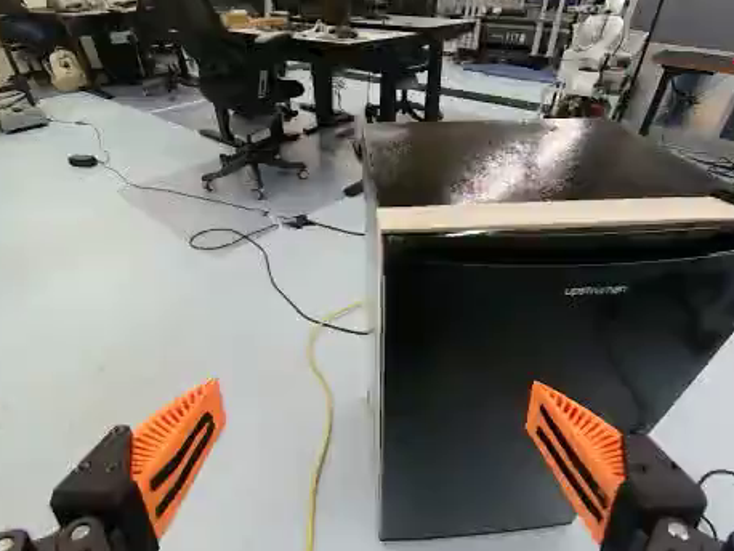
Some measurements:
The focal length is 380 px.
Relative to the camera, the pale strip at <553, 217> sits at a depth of 16.5 inches.
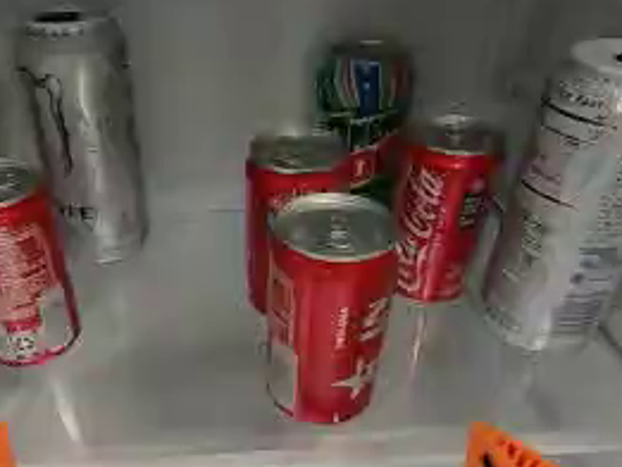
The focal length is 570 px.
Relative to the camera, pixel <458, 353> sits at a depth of 13.9 inches.
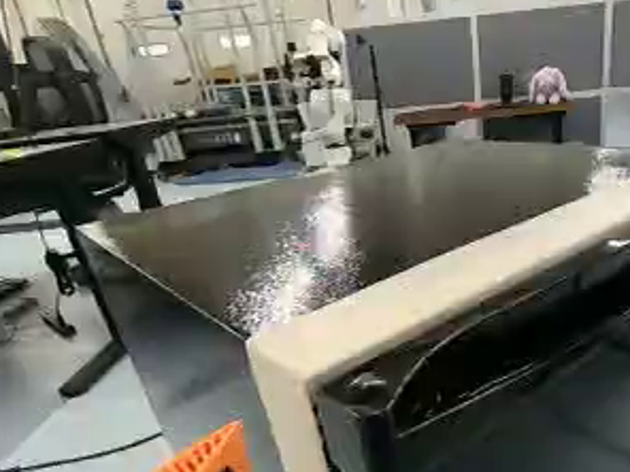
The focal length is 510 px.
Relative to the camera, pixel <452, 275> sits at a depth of 9.5 inches.
